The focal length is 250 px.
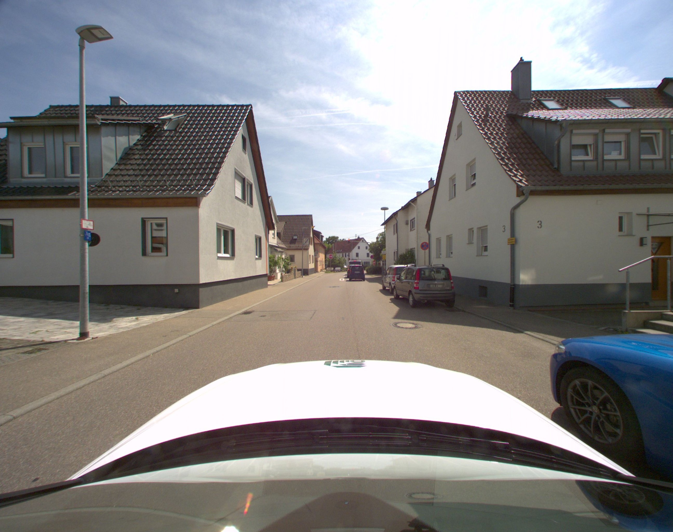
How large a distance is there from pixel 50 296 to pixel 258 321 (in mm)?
8166

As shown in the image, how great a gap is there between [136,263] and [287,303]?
5.45 metres

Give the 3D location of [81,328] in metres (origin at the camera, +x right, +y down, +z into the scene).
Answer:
(-5.40, 1.32, 5.23)

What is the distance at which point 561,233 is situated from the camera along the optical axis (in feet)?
26.0

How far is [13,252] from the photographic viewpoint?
33.4 ft

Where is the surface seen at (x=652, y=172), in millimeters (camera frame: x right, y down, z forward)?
(10143, -2954, 8198)

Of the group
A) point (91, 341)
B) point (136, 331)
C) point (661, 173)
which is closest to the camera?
point (91, 341)

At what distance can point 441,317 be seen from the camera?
7273 mm

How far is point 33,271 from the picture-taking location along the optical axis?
8889 millimetres

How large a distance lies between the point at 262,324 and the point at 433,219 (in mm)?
12471

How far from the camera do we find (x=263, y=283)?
1615 centimetres

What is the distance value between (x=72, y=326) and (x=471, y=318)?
33.6 ft

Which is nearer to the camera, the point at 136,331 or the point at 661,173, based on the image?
the point at 136,331

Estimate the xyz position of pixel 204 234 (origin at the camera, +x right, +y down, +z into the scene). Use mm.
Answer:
(-4995, -1069, 9223)

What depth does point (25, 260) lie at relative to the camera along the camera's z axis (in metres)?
8.89

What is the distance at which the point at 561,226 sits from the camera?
794 centimetres

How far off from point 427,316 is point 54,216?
1307 centimetres

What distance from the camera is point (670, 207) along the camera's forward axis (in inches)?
310

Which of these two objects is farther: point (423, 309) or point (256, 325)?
point (423, 309)

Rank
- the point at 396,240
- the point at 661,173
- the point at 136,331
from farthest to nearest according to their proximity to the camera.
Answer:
the point at 396,240
the point at 661,173
the point at 136,331

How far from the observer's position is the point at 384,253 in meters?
31.8

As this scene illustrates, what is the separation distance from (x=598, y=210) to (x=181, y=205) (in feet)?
44.7

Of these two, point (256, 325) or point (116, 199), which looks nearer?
point (256, 325)
